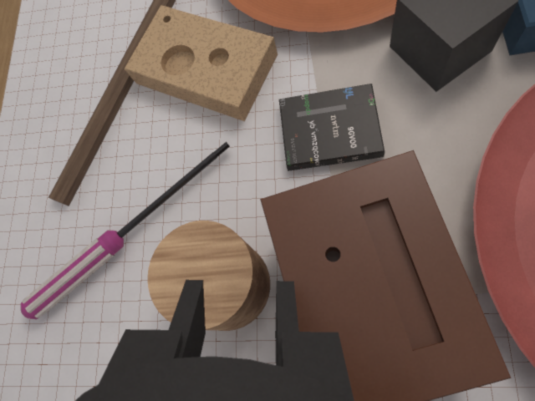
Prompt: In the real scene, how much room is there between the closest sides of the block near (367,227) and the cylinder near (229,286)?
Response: Roughly 13 mm.

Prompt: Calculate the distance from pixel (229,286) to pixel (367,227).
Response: Roughly 66 mm.

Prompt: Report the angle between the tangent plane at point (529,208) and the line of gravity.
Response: Roughly 90°.

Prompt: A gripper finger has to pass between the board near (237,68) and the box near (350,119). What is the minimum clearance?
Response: Roughly 17 mm.

